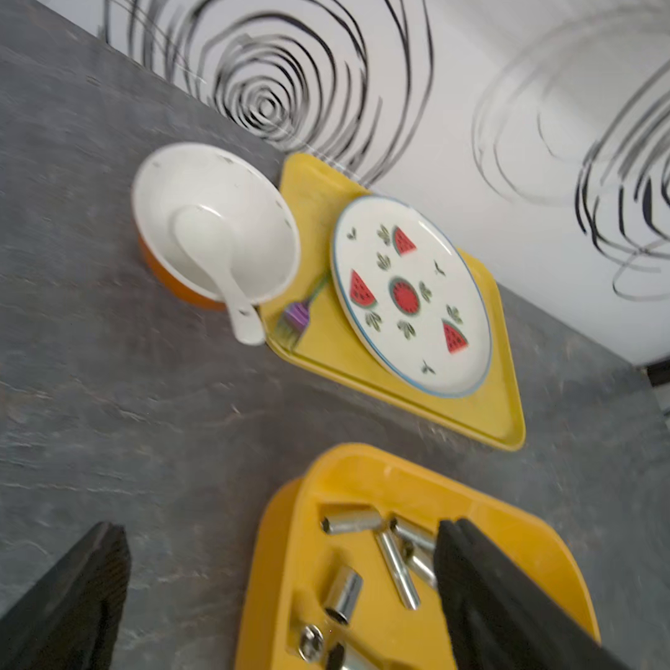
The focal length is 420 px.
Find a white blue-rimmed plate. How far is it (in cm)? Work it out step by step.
Pixel: (410, 296)
Opposite edges: (355, 200), (465, 395)
Size in the image = √((465 - 355)² + (395 - 200)²) = 224 px
Actual size ≈ 20.4 cm
Distance = focal length · actual size / size in the image = 420 · 20.4 / 224 = 38.2 cm
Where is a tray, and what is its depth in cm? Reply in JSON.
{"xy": [484, 415], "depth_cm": 41.0}
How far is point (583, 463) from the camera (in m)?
0.470
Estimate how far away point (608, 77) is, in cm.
38.2
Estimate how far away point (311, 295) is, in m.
0.354
